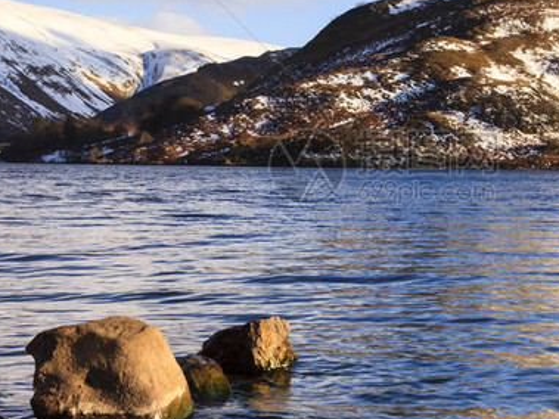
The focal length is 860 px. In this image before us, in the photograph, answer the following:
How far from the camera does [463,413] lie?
16.2m

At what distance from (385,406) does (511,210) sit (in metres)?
59.6

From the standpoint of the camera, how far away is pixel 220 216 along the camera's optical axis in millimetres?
68753

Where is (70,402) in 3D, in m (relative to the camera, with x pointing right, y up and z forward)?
(-3.58, -3.33, 15.63)

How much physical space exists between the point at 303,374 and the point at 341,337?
13.3 feet

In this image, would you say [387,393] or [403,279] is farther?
[403,279]

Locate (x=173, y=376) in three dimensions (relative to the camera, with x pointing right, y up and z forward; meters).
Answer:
(-1.93, -3.10, 16.44)

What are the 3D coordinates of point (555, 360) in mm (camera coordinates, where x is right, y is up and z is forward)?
(6620, -3647, 20096)

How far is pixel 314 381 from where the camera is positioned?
62.7 feet

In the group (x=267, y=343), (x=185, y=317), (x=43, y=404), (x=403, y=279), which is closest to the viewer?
(x=43, y=404)

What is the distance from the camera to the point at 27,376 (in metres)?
19.9

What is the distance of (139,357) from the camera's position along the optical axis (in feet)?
52.4

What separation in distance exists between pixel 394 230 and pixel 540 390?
3844 cm

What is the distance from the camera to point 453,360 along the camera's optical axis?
2045 centimetres

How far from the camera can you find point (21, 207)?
77594mm

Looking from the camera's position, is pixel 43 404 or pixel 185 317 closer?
pixel 43 404

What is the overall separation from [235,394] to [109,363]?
3417 millimetres

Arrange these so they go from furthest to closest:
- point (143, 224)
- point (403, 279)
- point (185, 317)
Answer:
point (143, 224)
point (403, 279)
point (185, 317)

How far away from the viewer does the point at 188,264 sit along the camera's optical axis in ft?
127

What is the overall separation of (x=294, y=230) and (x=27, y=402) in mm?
38384

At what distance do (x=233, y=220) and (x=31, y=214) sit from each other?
15.9 meters

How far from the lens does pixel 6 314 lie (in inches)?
1061

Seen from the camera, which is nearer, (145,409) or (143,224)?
(145,409)
